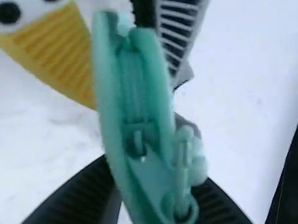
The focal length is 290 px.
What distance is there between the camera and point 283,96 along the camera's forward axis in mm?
477

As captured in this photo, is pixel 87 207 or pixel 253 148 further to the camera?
pixel 253 148

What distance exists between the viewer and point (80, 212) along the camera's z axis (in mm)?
95

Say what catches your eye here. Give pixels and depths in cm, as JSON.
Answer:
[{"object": "zipper", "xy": [138, 137], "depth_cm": 10.3}]

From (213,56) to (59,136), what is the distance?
0.699 ft

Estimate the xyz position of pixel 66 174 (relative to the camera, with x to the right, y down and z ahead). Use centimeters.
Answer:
(-7.8, 6.0, 28.5)

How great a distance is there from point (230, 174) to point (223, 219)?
14.22 inches

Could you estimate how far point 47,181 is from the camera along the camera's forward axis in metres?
0.28

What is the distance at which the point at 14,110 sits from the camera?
0.25m

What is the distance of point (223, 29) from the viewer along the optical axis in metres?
0.38

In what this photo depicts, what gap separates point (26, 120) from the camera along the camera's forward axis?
25.6 centimetres

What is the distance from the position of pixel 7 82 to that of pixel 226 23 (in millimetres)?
266

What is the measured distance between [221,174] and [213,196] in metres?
0.34

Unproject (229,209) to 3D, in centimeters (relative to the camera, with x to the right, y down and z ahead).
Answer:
(2.5, 3.1, 9.2)

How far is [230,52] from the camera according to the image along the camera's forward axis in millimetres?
389

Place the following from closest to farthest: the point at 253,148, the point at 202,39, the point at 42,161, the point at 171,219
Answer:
the point at 171,219 < the point at 42,161 < the point at 202,39 < the point at 253,148

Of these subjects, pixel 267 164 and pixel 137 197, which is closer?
pixel 137 197

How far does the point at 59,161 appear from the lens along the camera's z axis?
0.28 m
